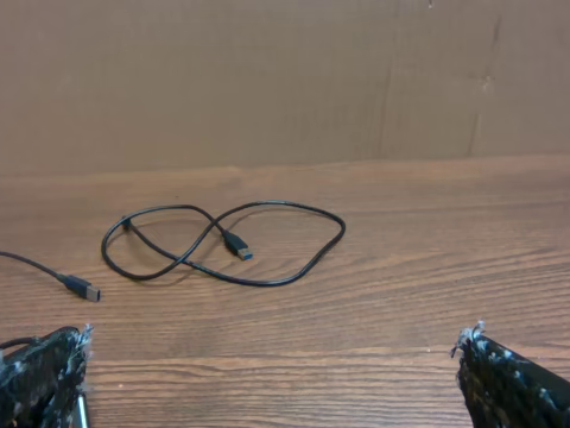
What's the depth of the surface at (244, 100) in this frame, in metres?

0.570 metres or so.

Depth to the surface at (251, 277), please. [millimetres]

Approximately 380 millimetres.

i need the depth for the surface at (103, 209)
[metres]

Looks like 0.510 metres.

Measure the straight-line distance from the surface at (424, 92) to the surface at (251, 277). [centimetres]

Approximately 39.0 centimetres.

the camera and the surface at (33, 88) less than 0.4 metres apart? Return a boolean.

false

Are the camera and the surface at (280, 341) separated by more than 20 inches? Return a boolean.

false

